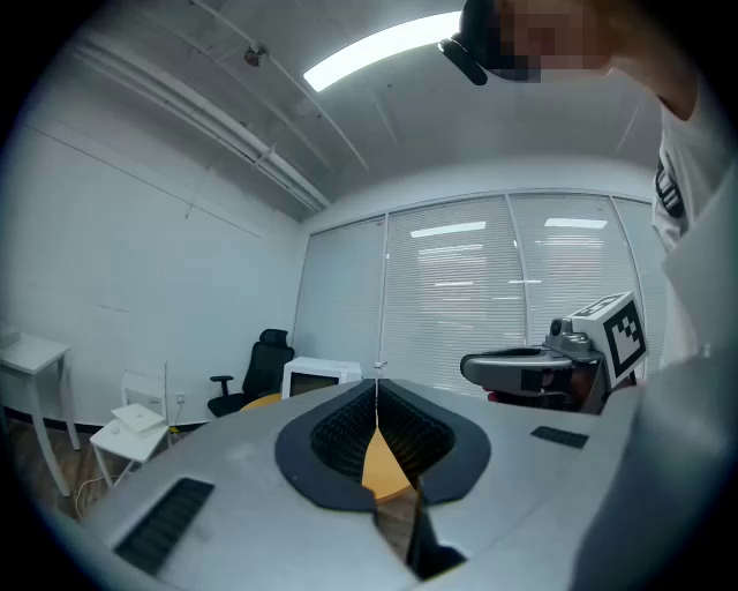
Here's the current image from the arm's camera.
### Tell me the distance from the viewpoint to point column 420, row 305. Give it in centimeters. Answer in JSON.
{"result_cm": 132.2}

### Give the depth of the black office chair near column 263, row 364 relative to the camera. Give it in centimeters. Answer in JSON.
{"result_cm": 152.9}

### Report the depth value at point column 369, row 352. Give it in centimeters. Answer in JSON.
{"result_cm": 143.8}

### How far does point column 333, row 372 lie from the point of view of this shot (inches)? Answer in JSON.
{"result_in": 35.1}

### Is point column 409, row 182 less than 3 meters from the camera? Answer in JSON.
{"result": true}

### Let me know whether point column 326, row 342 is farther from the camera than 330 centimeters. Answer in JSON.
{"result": false}

